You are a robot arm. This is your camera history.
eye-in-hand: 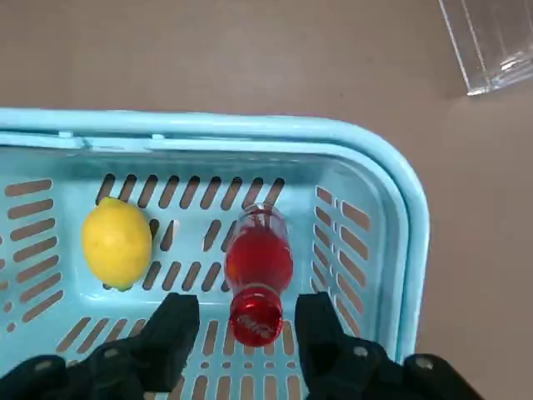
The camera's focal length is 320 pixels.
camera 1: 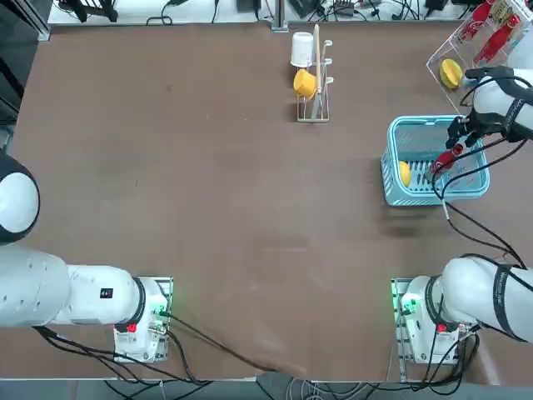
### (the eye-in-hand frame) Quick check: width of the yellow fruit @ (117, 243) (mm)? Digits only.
75

